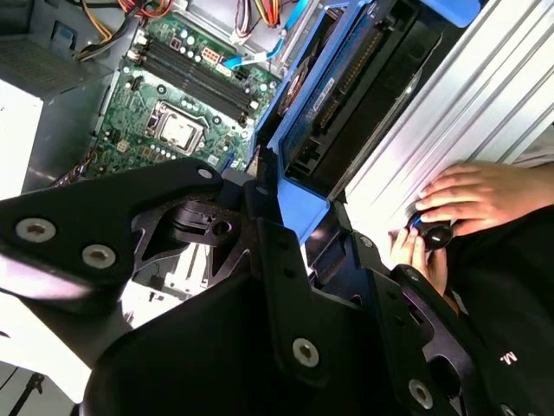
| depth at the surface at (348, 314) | 3.5 inches |
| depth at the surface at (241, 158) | 18.0 inches |
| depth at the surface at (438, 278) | 20.7 inches |
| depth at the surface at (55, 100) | 11.9 inches |
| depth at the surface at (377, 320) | 3.4 inches |
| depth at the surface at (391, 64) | 4.9 inches |
